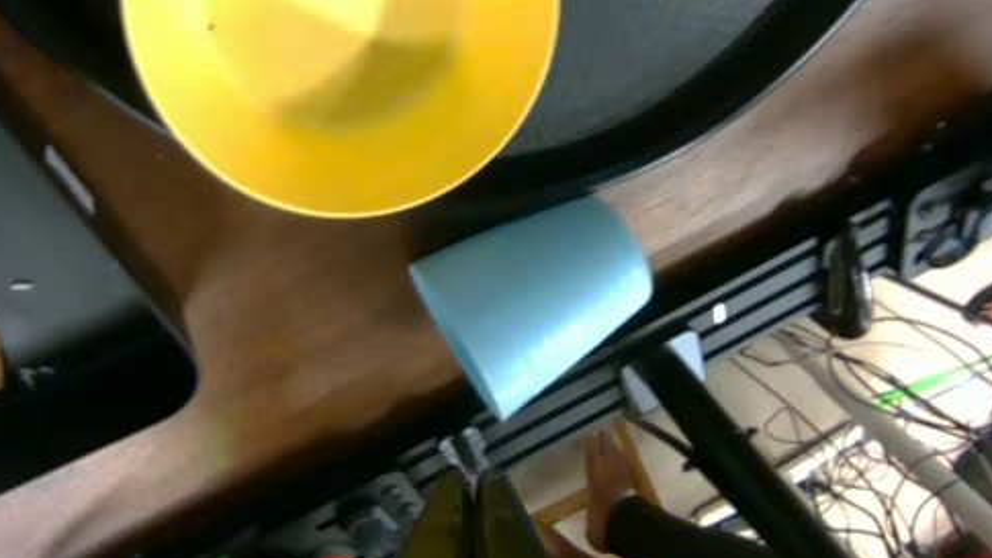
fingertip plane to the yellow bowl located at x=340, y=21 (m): 0.17
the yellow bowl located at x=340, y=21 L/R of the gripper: left
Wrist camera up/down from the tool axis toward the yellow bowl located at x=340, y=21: up
